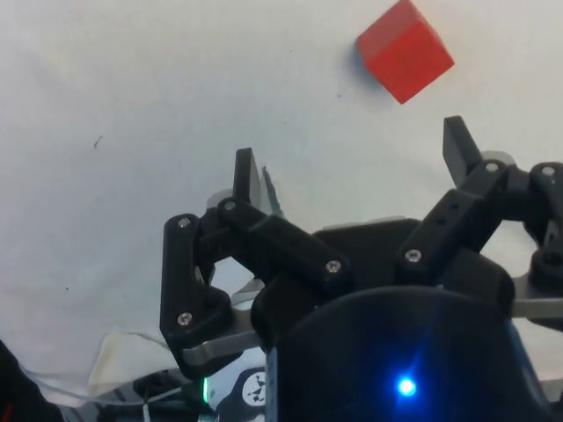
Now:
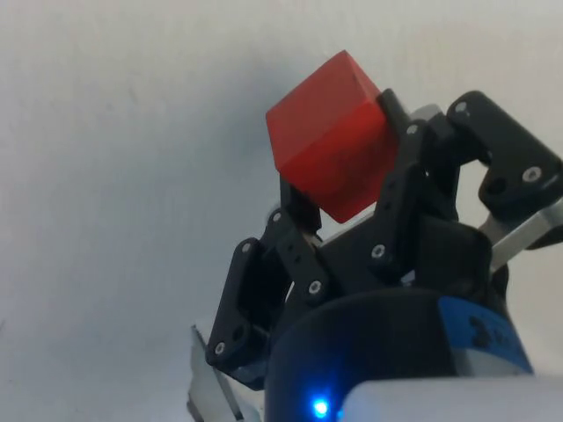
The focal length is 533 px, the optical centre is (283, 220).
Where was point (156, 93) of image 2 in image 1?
out of view
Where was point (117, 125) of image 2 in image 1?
out of view
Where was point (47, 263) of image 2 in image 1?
[147, 81]
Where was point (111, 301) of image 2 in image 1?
[195, 131]
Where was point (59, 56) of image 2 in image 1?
out of view
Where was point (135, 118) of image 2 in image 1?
out of view
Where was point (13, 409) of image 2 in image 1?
[97, 229]
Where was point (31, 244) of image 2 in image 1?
[135, 60]
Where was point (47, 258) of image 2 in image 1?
[147, 76]
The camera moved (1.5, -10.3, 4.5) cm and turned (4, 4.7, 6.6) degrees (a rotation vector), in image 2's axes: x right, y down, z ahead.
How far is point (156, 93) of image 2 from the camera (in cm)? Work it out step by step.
In image 1: out of view, so can't triangulate
Depth by eye ≈ 34.4 cm
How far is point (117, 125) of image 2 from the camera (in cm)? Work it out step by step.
In image 1: out of view, so can't triangulate
Depth by eye ≈ 35.4 cm
